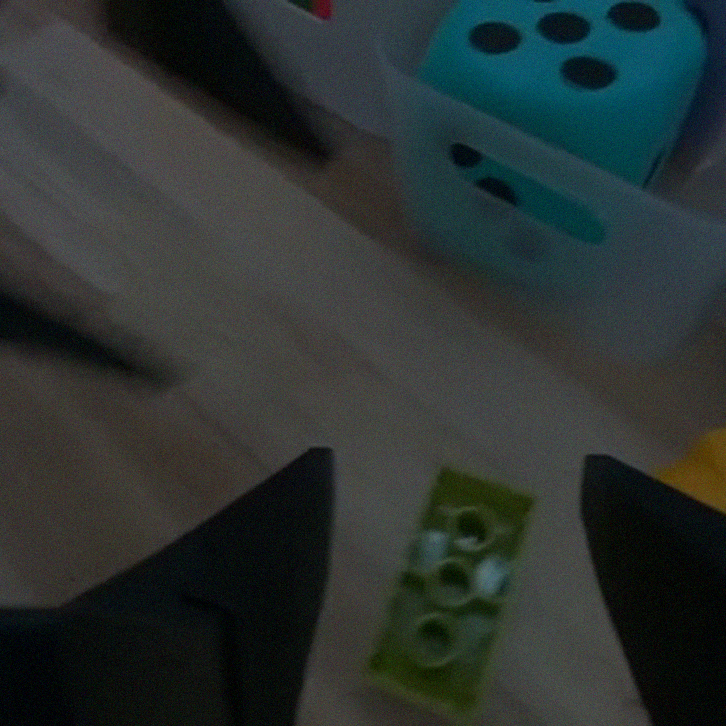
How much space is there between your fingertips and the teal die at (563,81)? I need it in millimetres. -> 140
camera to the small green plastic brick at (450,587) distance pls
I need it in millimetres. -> 181
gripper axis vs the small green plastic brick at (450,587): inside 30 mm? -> No.
